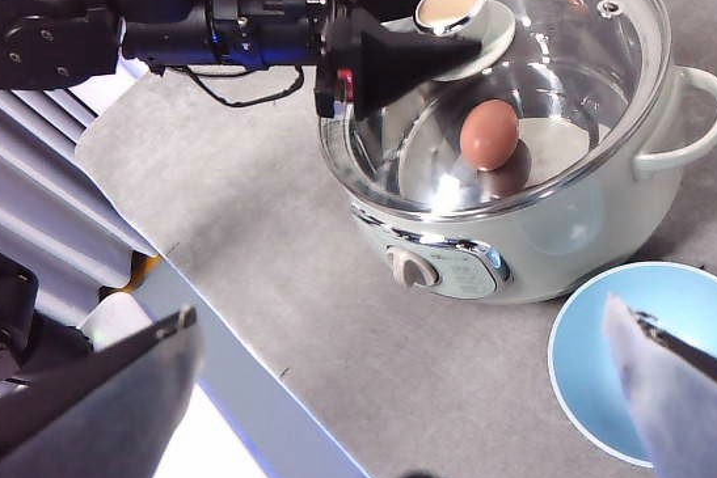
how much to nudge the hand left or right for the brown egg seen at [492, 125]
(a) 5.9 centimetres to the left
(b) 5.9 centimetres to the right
b

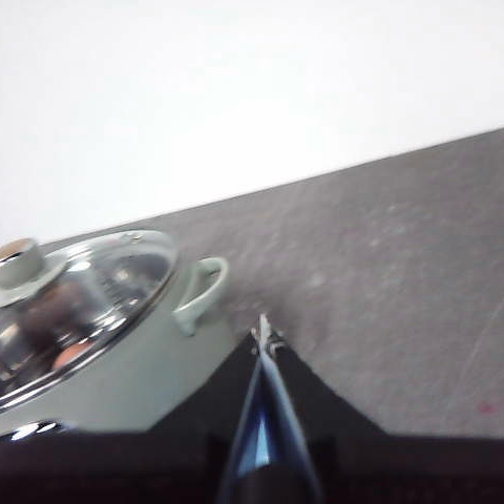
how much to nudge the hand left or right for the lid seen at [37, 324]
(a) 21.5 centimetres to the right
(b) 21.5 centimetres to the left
b

